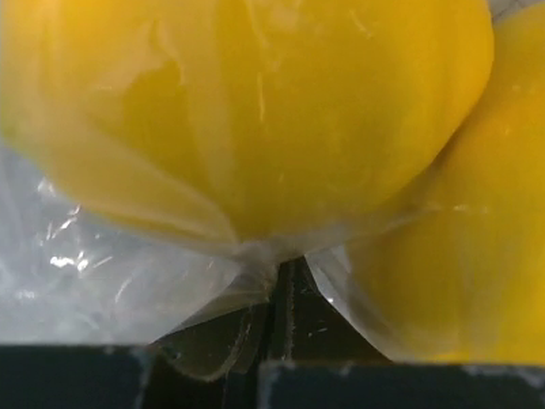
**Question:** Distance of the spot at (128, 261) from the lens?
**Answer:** Around 164 mm.

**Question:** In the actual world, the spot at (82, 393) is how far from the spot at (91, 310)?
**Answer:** Around 148 mm.

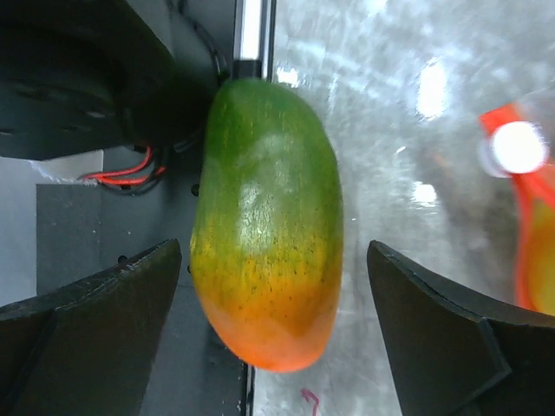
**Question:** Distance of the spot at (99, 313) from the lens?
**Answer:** Around 86 mm.

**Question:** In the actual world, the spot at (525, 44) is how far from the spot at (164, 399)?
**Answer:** Around 253 mm.

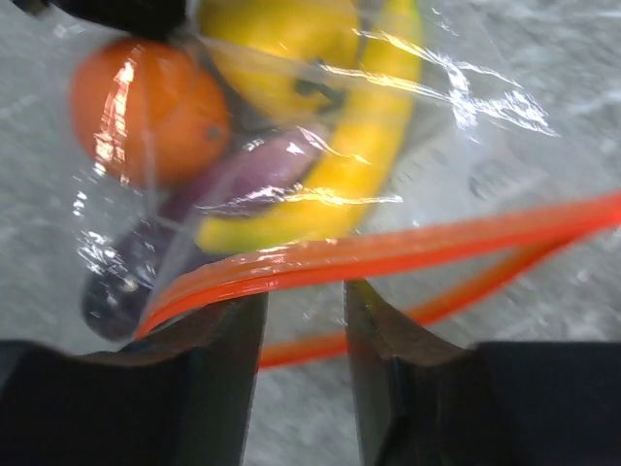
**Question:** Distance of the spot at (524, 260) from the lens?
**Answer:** Around 221 mm.

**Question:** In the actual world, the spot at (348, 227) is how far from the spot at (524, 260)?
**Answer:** Around 108 mm.

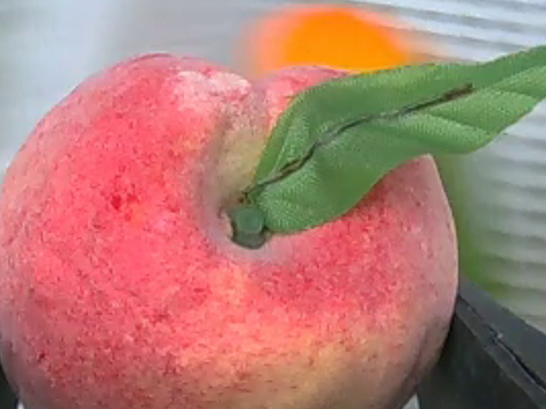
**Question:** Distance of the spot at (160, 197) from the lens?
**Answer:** Around 99 mm.

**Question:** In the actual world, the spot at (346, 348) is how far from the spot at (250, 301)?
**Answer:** Around 13 mm.

